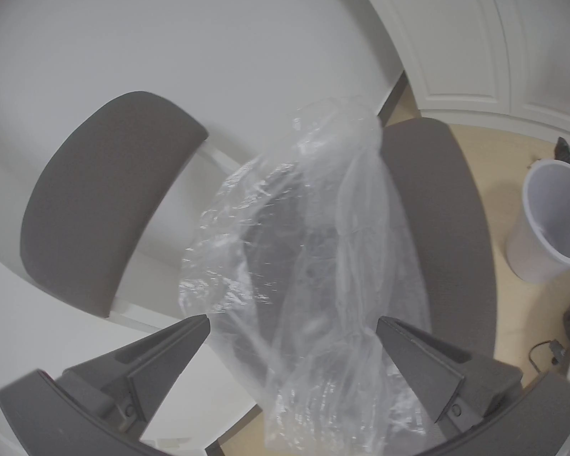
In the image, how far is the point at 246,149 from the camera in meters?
0.52

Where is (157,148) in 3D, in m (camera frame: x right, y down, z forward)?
(-0.219, -0.136, 0.264)

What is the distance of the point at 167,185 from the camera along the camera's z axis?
0.928 ft

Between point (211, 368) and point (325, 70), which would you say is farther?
point (325, 70)

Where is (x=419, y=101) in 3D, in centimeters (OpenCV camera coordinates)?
(57.3, -54.3, 57.3)

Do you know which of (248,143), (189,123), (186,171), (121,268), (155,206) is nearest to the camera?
(121,268)

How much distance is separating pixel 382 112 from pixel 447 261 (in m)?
0.98

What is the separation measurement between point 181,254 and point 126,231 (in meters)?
0.30

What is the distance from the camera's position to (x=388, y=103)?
0.78 meters

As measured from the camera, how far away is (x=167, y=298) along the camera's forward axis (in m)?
0.32

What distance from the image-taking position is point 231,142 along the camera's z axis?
48.9 centimetres

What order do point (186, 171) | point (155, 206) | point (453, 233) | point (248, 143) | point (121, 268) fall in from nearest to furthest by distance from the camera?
point (453, 233), point (121, 268), point (155, 206), point (186, 171), point (248, 143)

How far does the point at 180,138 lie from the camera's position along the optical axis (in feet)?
0.97

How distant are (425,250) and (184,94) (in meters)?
0.58

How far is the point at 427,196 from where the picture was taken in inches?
6.07

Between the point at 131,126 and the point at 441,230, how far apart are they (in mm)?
448

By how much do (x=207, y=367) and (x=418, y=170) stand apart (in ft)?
1.73

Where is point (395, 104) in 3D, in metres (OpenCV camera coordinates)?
(0.617, -0.700, 0.815)

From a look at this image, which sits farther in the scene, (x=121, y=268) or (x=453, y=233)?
(x=121, y=268)

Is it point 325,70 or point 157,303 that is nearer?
point 157,303

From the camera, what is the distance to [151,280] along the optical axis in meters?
0.35

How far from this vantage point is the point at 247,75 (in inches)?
17.21

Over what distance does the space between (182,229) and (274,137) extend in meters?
0.39
